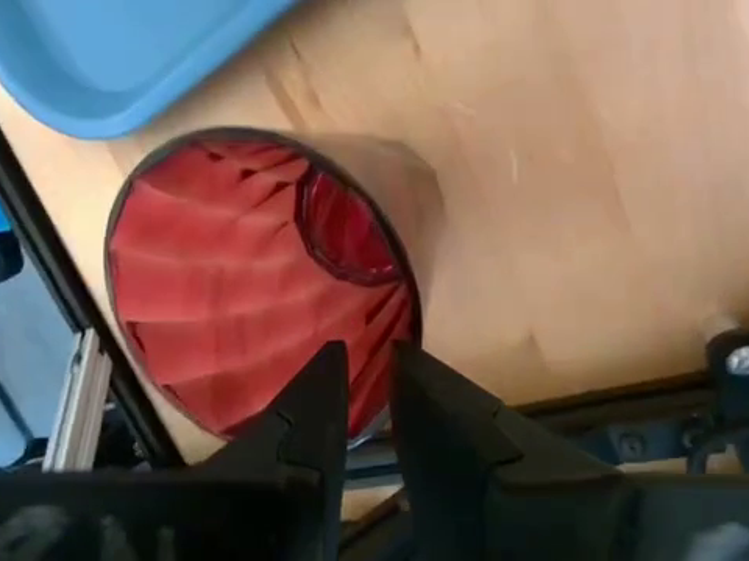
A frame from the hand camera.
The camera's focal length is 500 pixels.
The forward offset of the tray at <95, 61> from the gripper's fingertips along the gripper's axis is 16 centimetres.
The side-to-side move that centers the gripper on the tray at <95, 61> is 12 centimetres left.
In image space, the end effector points at the tray at <95, 61> after moving up.
